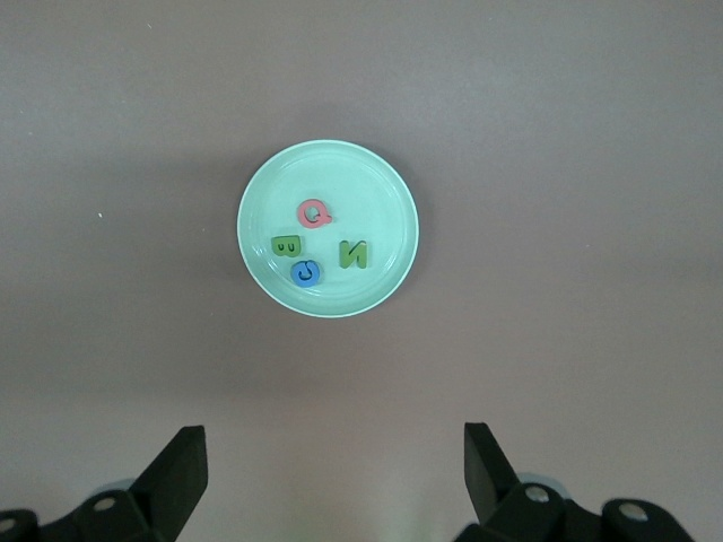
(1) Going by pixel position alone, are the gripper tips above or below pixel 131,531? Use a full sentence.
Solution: In the photo, the gripper tips are above pixel 131,531.
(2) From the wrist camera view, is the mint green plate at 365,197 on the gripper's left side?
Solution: no
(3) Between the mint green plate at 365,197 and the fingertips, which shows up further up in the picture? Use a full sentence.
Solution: The mint green plate at 365,197 is further up in the picture.
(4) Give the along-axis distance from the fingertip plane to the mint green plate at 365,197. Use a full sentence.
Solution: The approach depth from the fingertips to the mint green plate at 365,197 is about 0.33 metres.
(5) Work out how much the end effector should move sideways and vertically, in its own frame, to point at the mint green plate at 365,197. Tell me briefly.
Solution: The gripper should go 0.02 metres right and 0.11 metres up.
